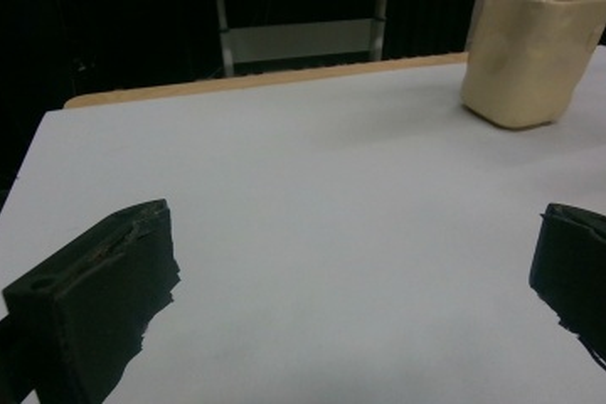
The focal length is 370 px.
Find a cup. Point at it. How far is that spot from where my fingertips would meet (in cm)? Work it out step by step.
Where the fingertips would meet: pixel (351, 223), depth ≈ 11.2 cm
Cup: pixel (532, 58), depth ≈ 30.2 cm
Forward = object depth - fingertip depth = 30.2 - 11.2 = 19.0 cm
Right of the fingertips ≈ 17.0 cm
Down from the fingertips ≈ -12.7 cm
Total distance = √(forward² + right² + down²) = √(19.0² + 17.0² + (-12.7)²) = 28.5 cm
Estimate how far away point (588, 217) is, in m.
0.079
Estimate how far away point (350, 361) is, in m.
0.164
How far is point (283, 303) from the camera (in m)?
0.188
